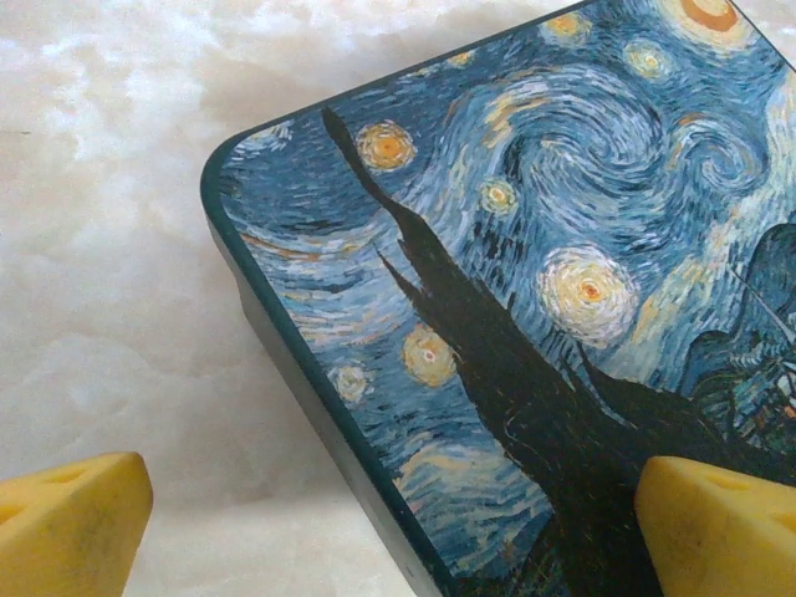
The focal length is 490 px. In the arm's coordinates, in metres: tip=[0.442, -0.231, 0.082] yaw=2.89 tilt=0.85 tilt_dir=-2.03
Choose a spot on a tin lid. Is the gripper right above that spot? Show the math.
Tin lid: at (522, 273)
Going straight down, the gripper lands at: (393, 481)
Error right in the image ≈ 0.026 m
Error up in the image ≈ 0.043 m
Image right, in the arm's axes = (cos(yaw), sin(yaw)) = (cos(2.89), sin(2.89)) = (-0.969, 0.249)
Image up, in the arm's axes = (-sin(yaw), cos(yaw)) = (-0.249, -0.969)
Move = error right * image right + error up * image up = 0.026 * (-0.969, 0.249) + 0.043 * (-0.249, -0.969) = (-0.036, -0.035) m
New position = tip + move = (0.442, -0.231) + (-0.036, -0.035) = (0.406, -0.266) m
Length of the move = sqrt((-0.036)^2 + (-0.035)^2) = 0.050 m
Lined up (within 0.02 m)? 0.050 >= 0.02, so no
